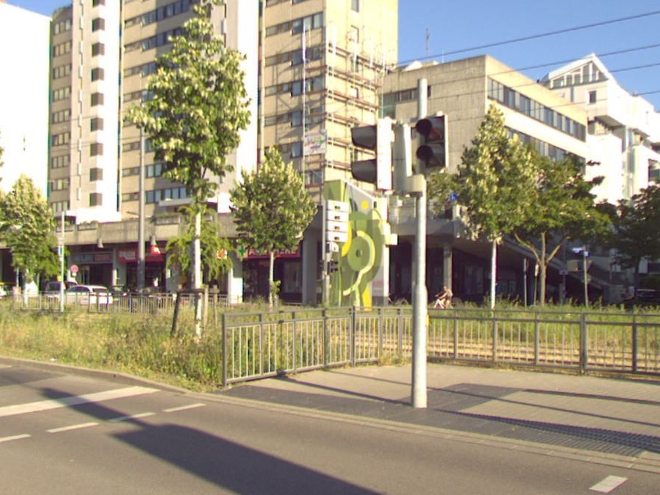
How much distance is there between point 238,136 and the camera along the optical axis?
12.6 meters

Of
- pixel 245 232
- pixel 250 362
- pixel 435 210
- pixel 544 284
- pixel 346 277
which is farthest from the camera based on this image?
pixel 435 210

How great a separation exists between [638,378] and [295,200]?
17566 mm

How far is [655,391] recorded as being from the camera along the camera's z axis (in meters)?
9.73

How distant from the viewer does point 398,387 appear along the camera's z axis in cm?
947

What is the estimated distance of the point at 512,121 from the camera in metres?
69.5

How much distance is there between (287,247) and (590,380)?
1815cm

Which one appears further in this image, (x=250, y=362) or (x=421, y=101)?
(x=250, y=362)

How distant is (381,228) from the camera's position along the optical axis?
4614cm

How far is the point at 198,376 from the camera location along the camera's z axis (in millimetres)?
10028

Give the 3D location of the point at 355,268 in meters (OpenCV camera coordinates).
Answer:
(1.57, 1.29, 47.20)

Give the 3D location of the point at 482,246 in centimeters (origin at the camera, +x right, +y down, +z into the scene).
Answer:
(1021, -5, 5054)

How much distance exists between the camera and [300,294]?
58.8 m

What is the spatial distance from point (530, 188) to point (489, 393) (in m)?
14.2

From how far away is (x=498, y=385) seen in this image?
9.80 metres

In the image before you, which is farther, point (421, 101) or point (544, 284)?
point (544, 284)

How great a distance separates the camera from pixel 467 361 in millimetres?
14968

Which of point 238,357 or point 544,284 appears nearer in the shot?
point 238,357

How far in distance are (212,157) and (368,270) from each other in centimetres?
3424

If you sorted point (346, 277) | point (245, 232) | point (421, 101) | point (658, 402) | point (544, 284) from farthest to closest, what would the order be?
1. point (346, 277)
2. point (544, 284)
3. point (245, 232)
4. point (658, 402)
5. point (421, 101)

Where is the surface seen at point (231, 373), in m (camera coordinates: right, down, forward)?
(-1.32, 1.63, 9.75)

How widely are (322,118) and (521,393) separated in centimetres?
5749

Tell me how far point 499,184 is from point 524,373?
37.3 ft
